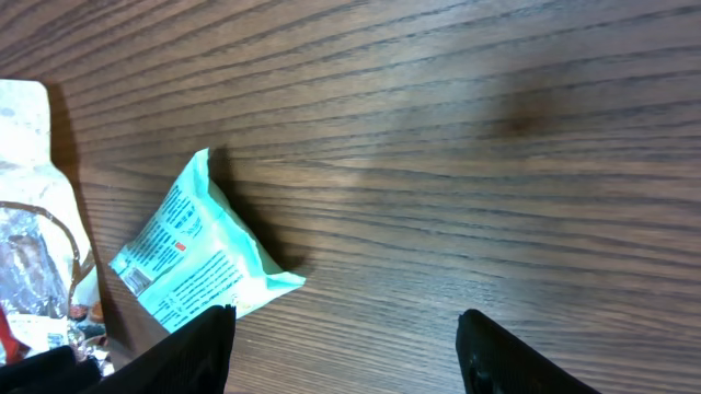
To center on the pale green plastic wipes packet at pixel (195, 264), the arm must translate left.
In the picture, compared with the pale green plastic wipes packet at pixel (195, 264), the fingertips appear lower.
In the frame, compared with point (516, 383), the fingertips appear higher.
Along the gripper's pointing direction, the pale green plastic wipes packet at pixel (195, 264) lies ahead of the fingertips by 3 inches.
